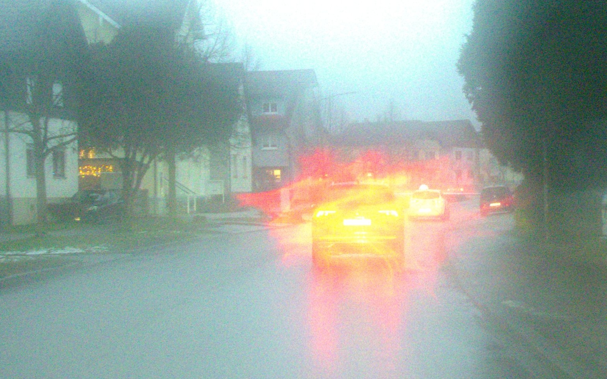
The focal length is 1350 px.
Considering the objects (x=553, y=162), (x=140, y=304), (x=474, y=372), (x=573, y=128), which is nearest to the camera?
(x=474, y=372)

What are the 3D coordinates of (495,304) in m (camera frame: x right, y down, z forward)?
(2.32, 1.38, 16.24)

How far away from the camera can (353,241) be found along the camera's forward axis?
2514 centimetres

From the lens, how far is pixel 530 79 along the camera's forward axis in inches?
911

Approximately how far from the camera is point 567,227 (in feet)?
101

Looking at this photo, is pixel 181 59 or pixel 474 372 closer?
pixel 474 372

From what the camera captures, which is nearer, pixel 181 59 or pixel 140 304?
pixel 140 304

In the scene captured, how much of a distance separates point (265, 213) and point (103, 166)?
31.0 ft

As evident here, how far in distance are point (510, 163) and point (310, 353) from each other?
27.7 metres

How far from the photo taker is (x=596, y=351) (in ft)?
35.7

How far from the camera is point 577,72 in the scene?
21501mm

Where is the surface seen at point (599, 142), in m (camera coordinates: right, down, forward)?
(5.52, -0.86, 25.07)

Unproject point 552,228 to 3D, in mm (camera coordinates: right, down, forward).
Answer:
(6354, 995, 34296)

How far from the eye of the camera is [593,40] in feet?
70.2

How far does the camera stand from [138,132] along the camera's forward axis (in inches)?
2403

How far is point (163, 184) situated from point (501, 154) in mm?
37368

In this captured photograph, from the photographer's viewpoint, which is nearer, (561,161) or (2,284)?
(2,284)

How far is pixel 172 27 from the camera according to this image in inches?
2049

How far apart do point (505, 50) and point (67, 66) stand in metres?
14.1

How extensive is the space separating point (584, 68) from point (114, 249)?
14.9 m

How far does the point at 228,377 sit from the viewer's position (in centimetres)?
1054

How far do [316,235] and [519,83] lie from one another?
4706 millimetres

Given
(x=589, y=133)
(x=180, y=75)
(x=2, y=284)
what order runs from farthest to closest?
(x=180, y=75), (x=589, y=133), (x=2, y=284)
